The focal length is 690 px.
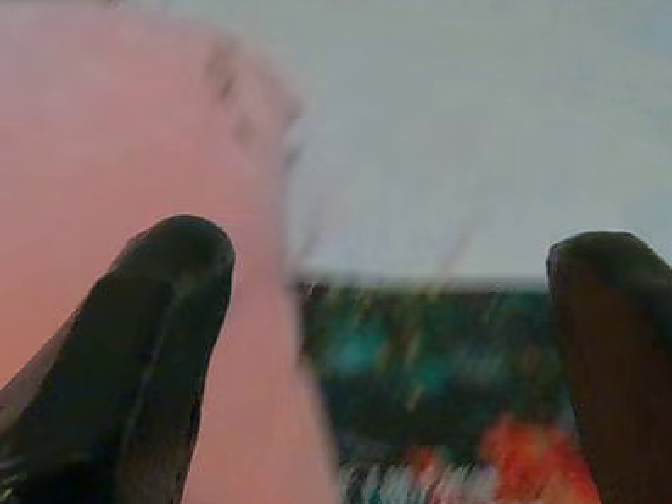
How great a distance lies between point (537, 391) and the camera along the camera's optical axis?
31.6cm

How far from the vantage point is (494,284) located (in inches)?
15.13

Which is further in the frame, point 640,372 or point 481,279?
point 481,279

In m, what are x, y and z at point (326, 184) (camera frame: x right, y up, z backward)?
(-0.006, 0.046, -0.469)

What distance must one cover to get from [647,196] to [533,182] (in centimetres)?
7.8

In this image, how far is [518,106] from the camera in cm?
59.1

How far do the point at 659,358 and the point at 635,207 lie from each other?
0.43 m

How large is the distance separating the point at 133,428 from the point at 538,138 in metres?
0.52

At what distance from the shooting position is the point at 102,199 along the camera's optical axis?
8.21 inches

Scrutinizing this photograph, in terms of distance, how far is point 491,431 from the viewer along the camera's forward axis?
11.56 inches

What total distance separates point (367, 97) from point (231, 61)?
251 millimetres

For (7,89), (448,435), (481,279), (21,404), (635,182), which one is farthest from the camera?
(635,182)

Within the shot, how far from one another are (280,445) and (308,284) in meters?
0.19

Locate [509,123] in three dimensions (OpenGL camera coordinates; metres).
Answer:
(0.142, 0.106, -0.562)

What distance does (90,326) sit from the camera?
72 mm

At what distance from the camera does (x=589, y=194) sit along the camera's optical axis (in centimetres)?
47.6

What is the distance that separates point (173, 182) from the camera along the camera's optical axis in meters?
0.23

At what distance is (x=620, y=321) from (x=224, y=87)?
26.4 centimetres

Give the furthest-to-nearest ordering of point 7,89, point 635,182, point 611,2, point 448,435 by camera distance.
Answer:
point 611,2
point 635,182
point 448,435
point 7,89

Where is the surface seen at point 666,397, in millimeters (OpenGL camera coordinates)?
(33, -14, -70)

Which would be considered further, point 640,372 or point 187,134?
point 187,134

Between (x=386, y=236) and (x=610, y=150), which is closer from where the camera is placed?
(x=386, y=236)

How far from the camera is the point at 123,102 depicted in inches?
10.03
